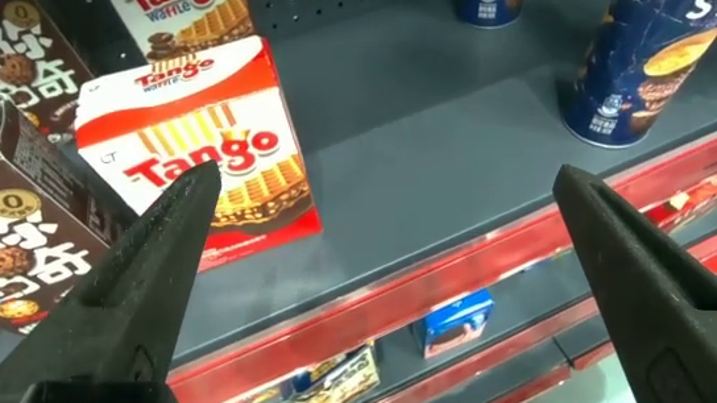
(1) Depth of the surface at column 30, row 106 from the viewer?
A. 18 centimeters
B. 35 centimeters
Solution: B.
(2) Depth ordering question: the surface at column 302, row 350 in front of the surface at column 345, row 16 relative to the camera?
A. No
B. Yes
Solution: B.
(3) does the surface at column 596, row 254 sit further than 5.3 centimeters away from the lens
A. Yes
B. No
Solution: A.
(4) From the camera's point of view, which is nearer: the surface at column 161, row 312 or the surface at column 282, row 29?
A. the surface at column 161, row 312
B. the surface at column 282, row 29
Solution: A.
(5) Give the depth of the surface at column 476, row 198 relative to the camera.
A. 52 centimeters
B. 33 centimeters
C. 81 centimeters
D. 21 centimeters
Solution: B.
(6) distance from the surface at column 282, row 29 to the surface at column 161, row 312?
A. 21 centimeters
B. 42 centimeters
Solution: B.
